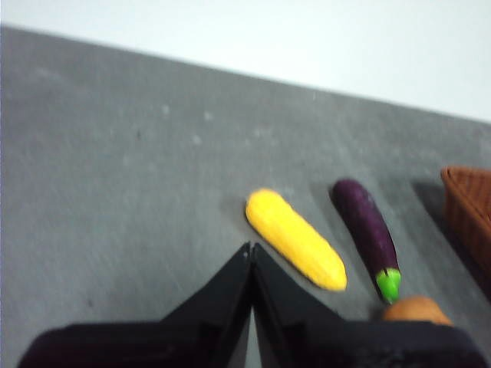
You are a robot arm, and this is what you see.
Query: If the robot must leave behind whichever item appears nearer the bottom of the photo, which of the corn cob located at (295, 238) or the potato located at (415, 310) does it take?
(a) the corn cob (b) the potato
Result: a
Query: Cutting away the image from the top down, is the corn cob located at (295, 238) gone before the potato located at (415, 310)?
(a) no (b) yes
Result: b
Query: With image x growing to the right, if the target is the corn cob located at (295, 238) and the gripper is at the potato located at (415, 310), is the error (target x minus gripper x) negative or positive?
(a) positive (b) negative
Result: b
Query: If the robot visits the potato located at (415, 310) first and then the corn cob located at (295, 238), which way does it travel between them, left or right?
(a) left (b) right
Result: a
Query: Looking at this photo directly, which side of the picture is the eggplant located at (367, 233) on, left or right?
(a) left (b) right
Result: b
